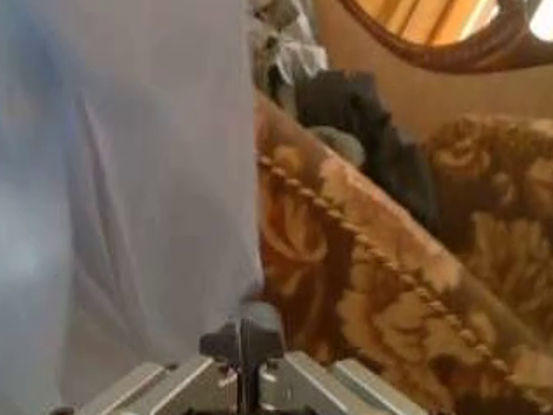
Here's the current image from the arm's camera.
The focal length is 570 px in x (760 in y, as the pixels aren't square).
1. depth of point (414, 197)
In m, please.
1.319 m or so.
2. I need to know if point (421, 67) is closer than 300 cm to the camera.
Yes.
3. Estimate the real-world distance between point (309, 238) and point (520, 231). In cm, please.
Best guess: 75.6 cm.
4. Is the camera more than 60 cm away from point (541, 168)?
Yes.
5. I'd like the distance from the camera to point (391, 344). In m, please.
It's about 0.828 m away.
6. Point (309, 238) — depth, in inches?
Looks like 33.4 in.
